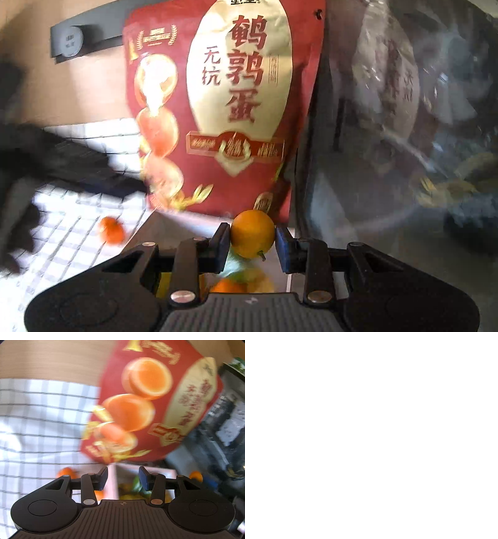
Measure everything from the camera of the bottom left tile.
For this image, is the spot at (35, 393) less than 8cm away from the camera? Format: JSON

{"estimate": false}

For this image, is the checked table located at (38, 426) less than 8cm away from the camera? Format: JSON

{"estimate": false}

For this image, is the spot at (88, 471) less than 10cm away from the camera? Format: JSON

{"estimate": false}

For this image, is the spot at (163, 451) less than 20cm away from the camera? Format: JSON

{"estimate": false}

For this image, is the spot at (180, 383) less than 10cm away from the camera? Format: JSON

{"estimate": false}

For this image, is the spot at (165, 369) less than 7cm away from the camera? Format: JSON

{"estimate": false}

